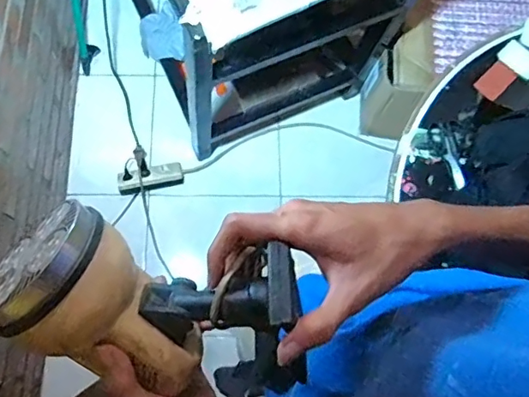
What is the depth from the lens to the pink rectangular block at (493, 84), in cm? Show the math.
Edges: (480, 95), (509, 67)
True size across the line of sight: about 8.4 cm
Size in the image = sqrt((509 - 480)^2 + (95 - 67)^2) = 40 px
Focal length: about 520 px
Distance from the camera = focal length * true size / size in the image = 520 * 8.4 / 40 = 109.2 cm
